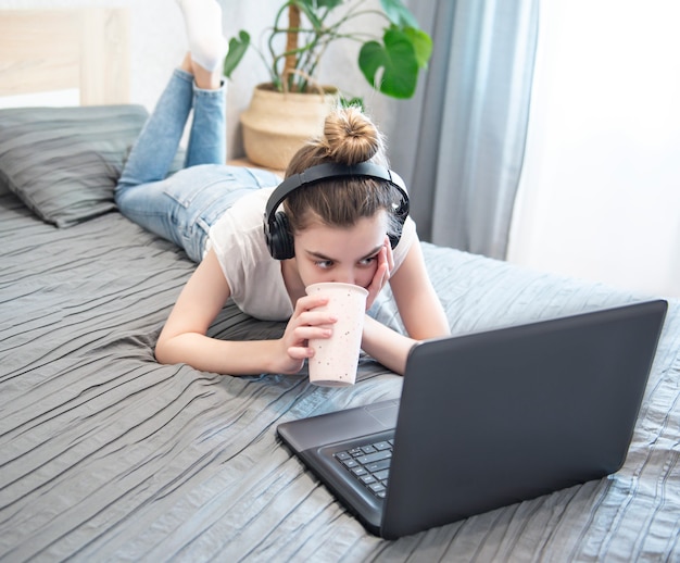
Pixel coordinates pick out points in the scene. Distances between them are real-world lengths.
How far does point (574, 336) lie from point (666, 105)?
1.98 metres

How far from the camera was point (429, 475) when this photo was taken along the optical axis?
2.68ft

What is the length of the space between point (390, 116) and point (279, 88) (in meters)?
0.59

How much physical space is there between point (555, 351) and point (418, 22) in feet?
7.69

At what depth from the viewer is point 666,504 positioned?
96 cm

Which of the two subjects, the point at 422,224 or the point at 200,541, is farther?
the point at 422,224

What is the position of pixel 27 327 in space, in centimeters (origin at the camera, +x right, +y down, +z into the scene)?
(-53, 8, 133)

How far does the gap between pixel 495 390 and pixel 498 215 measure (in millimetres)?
2157

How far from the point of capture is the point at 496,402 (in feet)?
2.70

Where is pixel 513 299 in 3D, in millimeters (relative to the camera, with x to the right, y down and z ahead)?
(359, 37, 1633)

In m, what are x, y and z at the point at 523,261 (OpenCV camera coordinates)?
(0.68, -0.07, 2.92)

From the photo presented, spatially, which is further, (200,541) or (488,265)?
(488,265)

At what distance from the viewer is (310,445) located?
103 centimetres

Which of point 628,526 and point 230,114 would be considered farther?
point 230,114

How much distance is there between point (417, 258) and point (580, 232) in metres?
1.55

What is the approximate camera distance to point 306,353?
1062 millimetres

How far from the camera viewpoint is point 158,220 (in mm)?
1824

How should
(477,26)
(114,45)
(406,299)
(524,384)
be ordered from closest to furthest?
(524,384)
(406,299)
(114,45)
(477,26)

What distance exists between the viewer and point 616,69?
2.58 meters

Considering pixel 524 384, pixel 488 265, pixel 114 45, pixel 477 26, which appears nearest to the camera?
pixel 524 384

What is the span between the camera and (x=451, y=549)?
0.86 metres

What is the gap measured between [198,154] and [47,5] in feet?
1.89

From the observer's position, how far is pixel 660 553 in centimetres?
87
